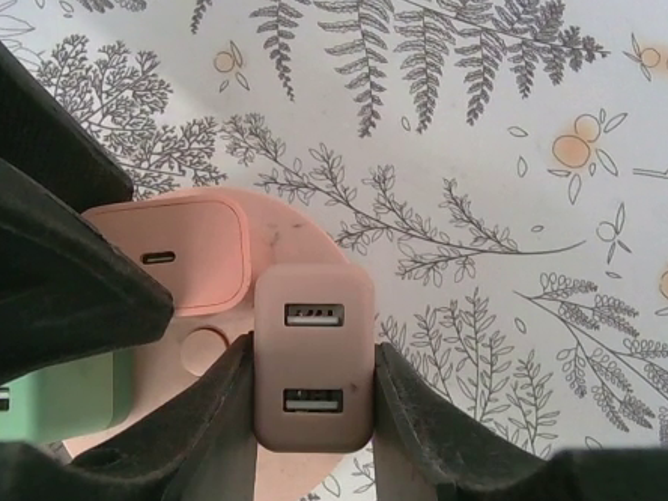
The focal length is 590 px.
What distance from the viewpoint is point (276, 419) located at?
122mm

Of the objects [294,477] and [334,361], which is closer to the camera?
[334,361]

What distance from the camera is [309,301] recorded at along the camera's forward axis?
12.4cm

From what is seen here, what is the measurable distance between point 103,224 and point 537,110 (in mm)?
151

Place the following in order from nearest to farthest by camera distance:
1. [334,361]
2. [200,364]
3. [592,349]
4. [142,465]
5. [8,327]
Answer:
[142,465] < [8,327] < [334,361] < [200,364] < [592,349]

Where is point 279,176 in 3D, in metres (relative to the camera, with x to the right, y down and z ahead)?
(-0.019, -0.026, 0.209)

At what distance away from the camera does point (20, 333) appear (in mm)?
105

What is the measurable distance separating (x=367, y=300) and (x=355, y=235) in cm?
8.4

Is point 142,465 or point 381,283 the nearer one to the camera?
point 142,465

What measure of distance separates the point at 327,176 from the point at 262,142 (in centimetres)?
2.6

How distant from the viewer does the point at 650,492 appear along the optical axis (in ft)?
0.107

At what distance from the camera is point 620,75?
21.1 centimetres

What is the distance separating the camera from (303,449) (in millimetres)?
122

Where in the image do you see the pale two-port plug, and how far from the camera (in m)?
(313, 297), 0.124 m

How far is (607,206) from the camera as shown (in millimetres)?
206

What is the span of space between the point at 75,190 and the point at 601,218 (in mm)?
167

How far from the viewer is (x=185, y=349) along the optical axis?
0.536ft

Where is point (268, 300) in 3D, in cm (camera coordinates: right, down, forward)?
(-1.4, 1.1, 12.5)
